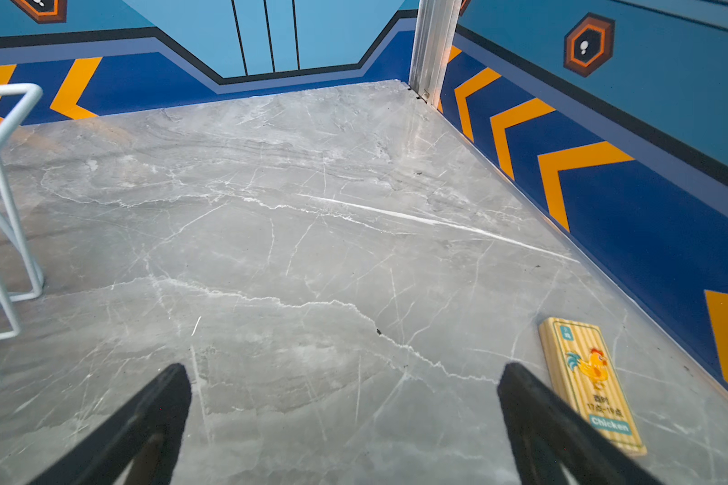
- State the distance between the gripper fingertips and the yellow card at (592, 384). Report lengths in centimetres. Just the number.
= 15.1
